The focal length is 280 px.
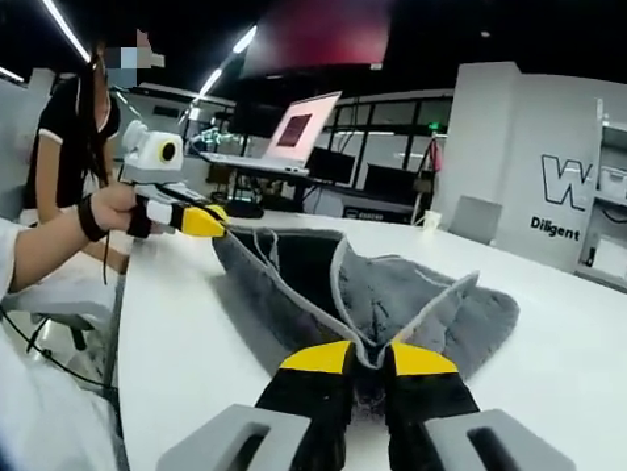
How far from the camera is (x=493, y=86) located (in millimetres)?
2116

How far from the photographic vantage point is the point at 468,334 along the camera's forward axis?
235mm

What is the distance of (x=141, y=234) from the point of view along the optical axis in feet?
1.095

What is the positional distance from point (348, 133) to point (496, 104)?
3020 millimetres

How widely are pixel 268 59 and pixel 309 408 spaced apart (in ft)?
3.241

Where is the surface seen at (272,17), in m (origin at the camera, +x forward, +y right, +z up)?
(0.801, -0.193, 0.799)

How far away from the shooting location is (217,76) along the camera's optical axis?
4670 mm

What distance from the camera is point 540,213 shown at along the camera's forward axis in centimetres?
197.9

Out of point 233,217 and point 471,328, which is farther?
point 233,217

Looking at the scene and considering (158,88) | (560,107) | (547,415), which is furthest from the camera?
(158,88)

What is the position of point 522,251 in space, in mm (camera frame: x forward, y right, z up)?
(2145, 2001, -198)

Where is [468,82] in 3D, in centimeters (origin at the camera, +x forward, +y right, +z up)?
(234.5, 163.4, 167.5)

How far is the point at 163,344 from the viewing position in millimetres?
172

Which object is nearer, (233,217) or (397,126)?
(233,217)

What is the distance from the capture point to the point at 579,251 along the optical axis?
130.6 centimetres

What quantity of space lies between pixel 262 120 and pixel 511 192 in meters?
2.613

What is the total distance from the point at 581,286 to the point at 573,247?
189.7cm

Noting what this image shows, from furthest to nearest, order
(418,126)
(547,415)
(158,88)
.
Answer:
1. (158,88)
2. (418,126)
3. (547,415)

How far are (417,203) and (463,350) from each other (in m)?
2.724

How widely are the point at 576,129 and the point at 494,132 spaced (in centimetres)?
89.5

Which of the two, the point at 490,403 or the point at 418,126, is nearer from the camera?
the point at 490,403

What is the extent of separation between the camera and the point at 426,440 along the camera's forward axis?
49mm

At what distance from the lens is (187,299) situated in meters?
0.243
